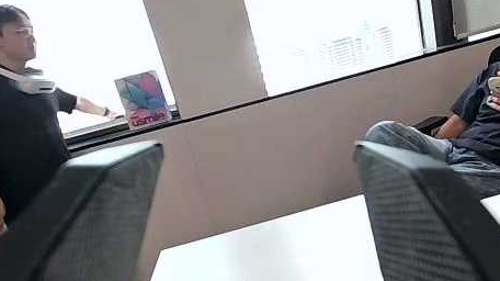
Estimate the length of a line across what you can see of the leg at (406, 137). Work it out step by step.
True size ≈ 36.1 cm
Edge pixels: (370, 128), (451, 149)
Apparent size = √((451 − 370)² + (149 − 128)²) = 84 px
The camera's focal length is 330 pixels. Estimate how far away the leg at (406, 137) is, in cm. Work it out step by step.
Distance from the camera = focal length × true size / apparent size = 330 × 36.1 / 84 = 141.8 cm
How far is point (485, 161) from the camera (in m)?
1.270
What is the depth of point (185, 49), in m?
1.785
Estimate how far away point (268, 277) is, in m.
0.708
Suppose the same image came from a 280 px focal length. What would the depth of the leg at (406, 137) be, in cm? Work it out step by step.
Distance from the camera = focal length × true size / apparent size = 280 × 36.1 / 84 = 120.3 cm
